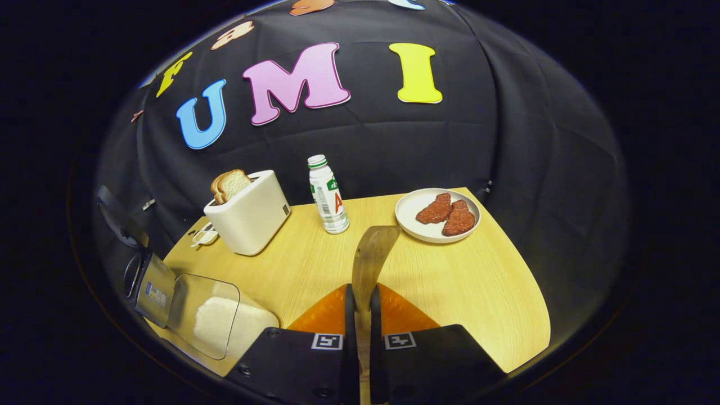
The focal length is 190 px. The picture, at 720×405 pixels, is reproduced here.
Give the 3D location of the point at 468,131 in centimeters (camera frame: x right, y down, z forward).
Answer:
(40.9, -32.6, 53.6)

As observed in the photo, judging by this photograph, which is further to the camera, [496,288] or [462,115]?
[462,115]

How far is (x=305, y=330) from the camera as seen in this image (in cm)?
6.7

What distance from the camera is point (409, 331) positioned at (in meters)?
0.066

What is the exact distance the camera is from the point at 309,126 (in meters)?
0.529

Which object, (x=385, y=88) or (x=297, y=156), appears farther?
(x=297, y=156)

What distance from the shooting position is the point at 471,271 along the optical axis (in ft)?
0.833

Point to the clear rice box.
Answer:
(211, 321)

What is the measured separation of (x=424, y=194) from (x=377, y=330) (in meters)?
0.455

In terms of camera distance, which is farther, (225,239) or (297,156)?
(297,156)

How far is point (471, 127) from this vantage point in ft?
1.723

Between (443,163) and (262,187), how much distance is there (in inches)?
24.22

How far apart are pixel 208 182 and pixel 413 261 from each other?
86.6 centimetres

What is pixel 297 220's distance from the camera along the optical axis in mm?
514

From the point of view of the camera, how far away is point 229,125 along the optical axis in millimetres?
481

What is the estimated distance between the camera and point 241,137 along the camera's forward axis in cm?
51.8

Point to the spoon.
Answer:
(371, 253)

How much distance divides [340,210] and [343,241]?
81 millimetres

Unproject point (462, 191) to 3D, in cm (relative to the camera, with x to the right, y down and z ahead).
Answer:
(31.4, -5.6, 49.1)
